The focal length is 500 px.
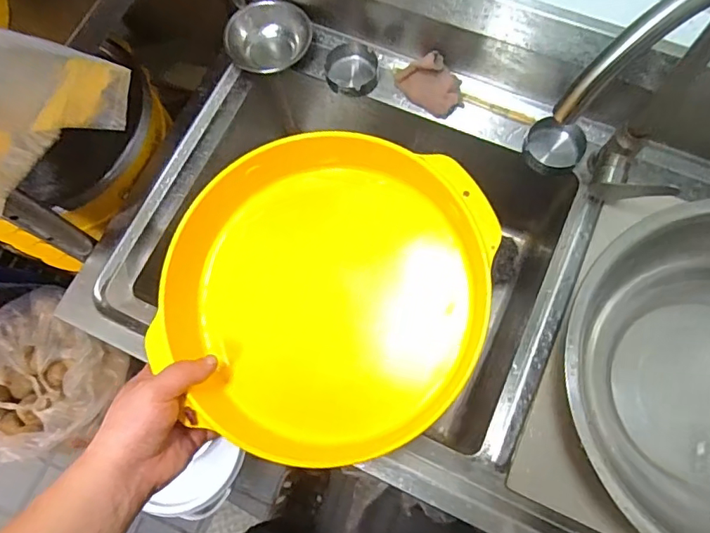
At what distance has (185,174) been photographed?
0.730 meters

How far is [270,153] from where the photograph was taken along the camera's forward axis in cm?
50.4

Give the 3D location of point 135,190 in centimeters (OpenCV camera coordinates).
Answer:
(-30.9, -10.6, 71.1)

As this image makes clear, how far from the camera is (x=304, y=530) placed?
47.82 inches

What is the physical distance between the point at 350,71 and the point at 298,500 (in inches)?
39.38

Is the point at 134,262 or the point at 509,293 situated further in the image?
the point at 509,293

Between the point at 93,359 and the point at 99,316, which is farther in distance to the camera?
the point at 93,359

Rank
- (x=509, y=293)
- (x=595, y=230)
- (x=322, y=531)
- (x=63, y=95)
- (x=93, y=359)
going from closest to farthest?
1. (x=63, y=95)
2. (x=595, y=230)
3. (x=509, y=293)
4. (x=93, y=359)
5. (x=322, y=531)

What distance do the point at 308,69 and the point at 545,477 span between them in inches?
25.55

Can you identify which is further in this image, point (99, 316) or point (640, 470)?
point (99, 316)

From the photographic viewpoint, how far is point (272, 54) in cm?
78.8

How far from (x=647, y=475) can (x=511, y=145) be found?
45.3 centimetres

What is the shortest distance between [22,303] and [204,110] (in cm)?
76.6

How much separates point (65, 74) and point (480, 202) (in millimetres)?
358

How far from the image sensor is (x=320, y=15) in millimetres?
806

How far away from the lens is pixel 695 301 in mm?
586

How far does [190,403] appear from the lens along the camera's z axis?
1.495ft

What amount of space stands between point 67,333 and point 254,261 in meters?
0.793

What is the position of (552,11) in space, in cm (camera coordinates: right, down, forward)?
(24.7, -31.8, 63.1)

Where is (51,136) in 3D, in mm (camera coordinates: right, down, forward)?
(-289, -124, 481)

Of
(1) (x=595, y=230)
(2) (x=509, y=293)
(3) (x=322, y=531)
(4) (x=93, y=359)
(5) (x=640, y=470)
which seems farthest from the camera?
(3) (x=322, y=531)

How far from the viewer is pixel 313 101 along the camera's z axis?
839 mm

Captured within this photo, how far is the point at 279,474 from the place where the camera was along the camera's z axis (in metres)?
1.319
